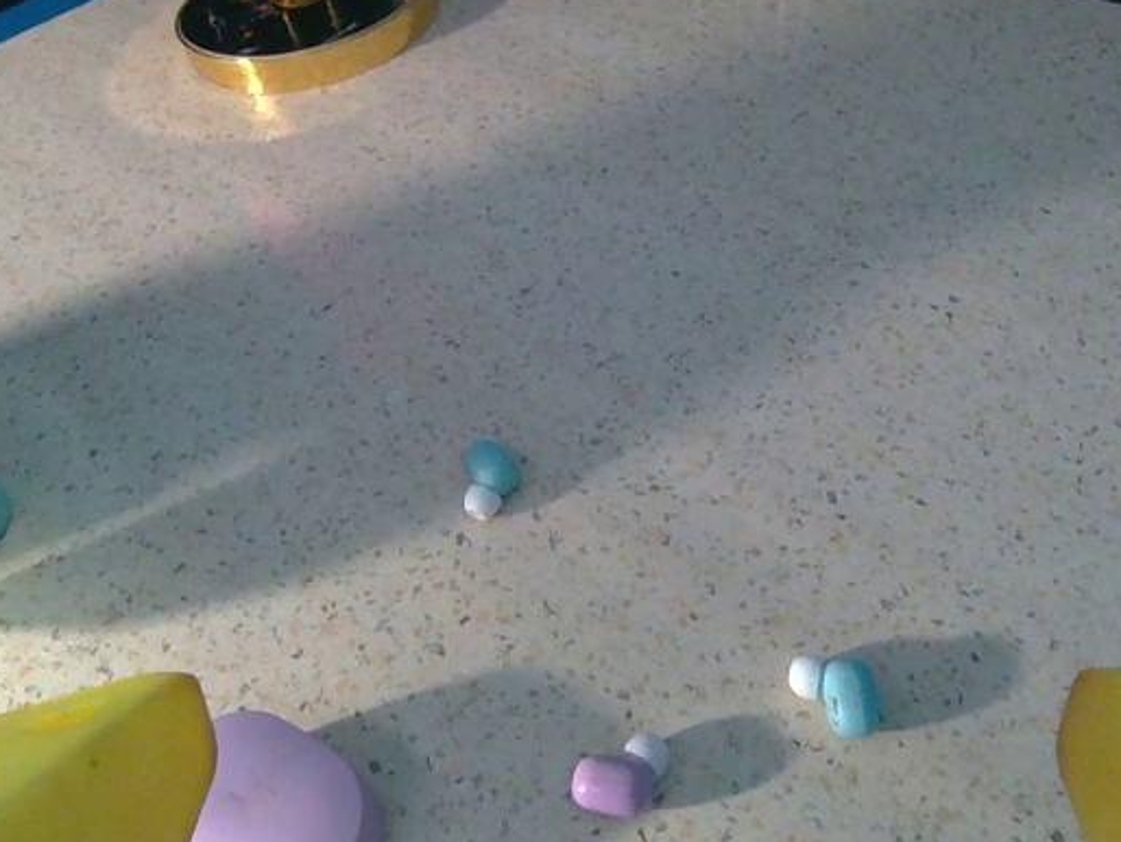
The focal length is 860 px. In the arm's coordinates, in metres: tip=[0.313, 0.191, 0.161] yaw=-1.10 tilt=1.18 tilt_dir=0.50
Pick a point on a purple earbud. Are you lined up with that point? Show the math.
Purple earbud: at (618, 779)
Where the gripper would land if it went straight down: below the picture
Error right in the picture ~ -0.014 m
Error up in the picture ~ 0.035 m
Picture right, in the arm's axes = (cos(yaw), sin(yaw)) = (cos(-1.10), sin(-1.10)) = (0.454, -0.891)
Picture up, in the arm's axes = (-sin(yaw), cos(yaw)) = (0.891, 0.454)
Move = error right * picture right + error up * picture up = -0.014 * (0.454, -0.891) + 0.035 * (0.891, 0.454) = (0.025, 0.028) m
New position = tip + move = (0.313, 0.191) + (0.025, 0.028) = (0.338, 0.219) m
Distance to move = sqrt(0.025**2 + 0.028**2) = 0.038 m
Lined up (within 0.02 m)? 0.038 >= 0.02, so no
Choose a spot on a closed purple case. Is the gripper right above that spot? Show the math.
Closed purple case: at (280, 816)
Where the gripper would land if it went straight down: below the picture
Error right in the picture ~ -0.096 m
Error up in the picture ~ 0.024 m
Picture right, in the arm's axes = (cos(yaw), sin(yaw)) = (cos(-1.10), sin(-1.10)) = (0.454, -0.891)
Picture up, in the arm's axes = (-sin(yaw), cos(yaw)) = (0.891, 0.454)
Move = error right * picture right + error up * picture up = -0.096 * (0.454, -0.891) + 0.024 * (0.891, 0.454) = (-0.022, 0.096) m
New position = tip + move = (0.313, 0.191) + (-0.022, 0.096) = (0.291, 0.287) m
Distance to move = sqrt((-0.022)**2 + 0.096**2) = 0.098 m
Lined up (within 0.02 m)? 0.098 >= 0.02, so no
